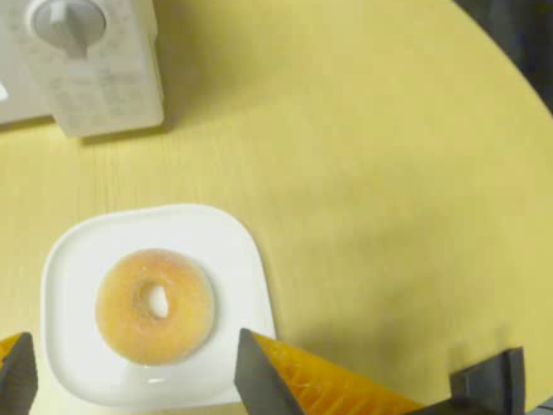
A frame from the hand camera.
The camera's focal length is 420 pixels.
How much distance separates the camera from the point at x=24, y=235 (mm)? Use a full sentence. From the lens, the point at x=24, y=235 is about 250 millimetres away.
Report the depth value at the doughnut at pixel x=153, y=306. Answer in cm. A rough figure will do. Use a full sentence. The depth of the doughnut at pixel x=153, y=306 is 23 centimetres.
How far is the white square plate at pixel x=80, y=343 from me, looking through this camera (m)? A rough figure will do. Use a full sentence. The distance between the lens and the white square plate at pixel x=80, y=343 is 0.22 metres.
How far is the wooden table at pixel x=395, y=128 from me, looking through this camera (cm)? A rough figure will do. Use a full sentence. The distance between the lens and the wooden table at pixel x=395, y=128 is 32 centimetres.
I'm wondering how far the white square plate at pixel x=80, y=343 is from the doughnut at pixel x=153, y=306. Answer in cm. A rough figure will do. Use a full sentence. Taking depth into account, the doughnut at pixel x=153, y=306 and the white square plate at pixel x=80, y=343 are 6 centimetres apart.
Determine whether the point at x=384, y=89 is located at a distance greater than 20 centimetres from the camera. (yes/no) Yes
